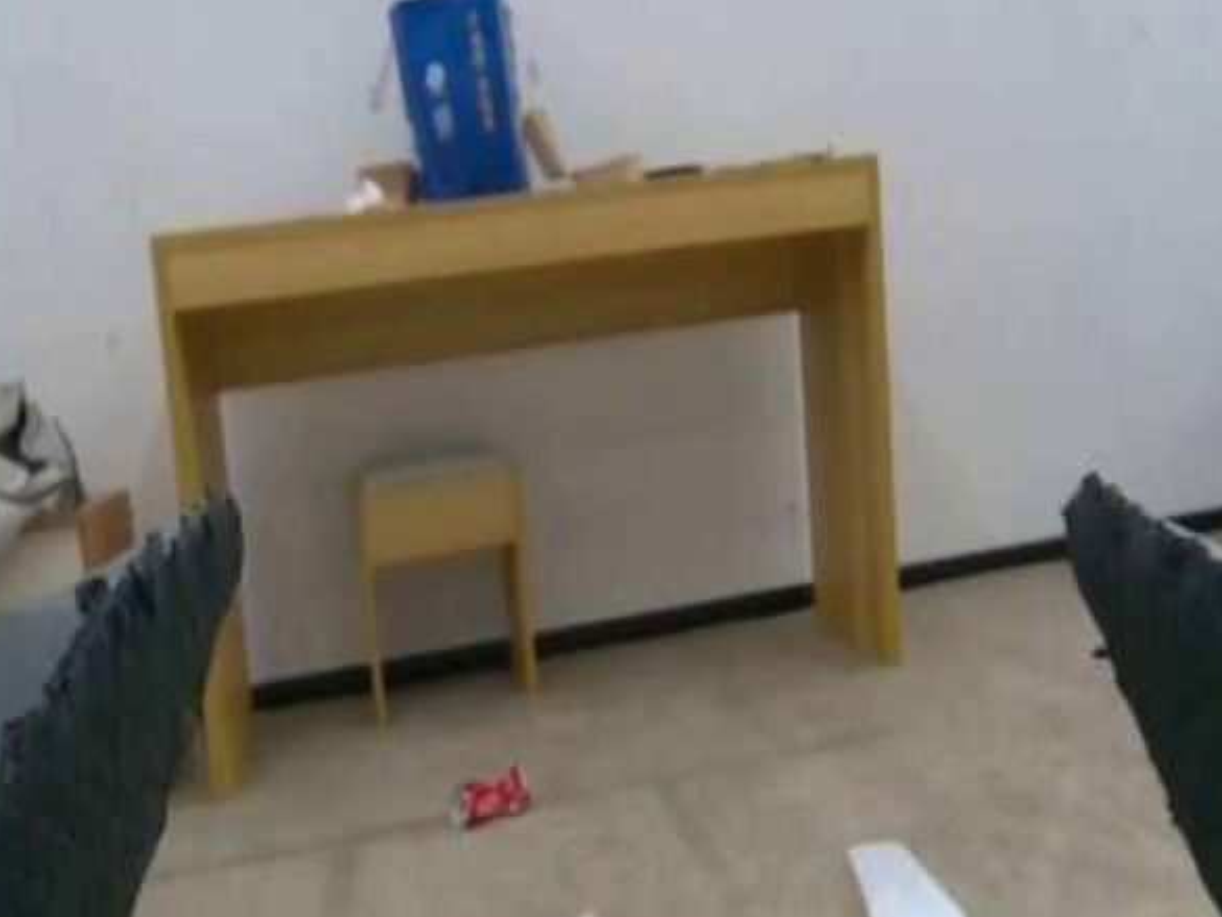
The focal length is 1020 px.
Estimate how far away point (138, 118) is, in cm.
219.4
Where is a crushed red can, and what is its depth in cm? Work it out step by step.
Position in the image: (504, 796)
Edge pixels: (453, 811), (530, 785)
Size in the image = √((530 - 453)² + (811 - 785)²) = 81 px
Physical size ≈ 13.1 cm
Distance = focal length × physical size / size in the image = 1020 × 13.1 / 81 = 165.0 cm
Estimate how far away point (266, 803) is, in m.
1.857
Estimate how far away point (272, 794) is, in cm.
187.5
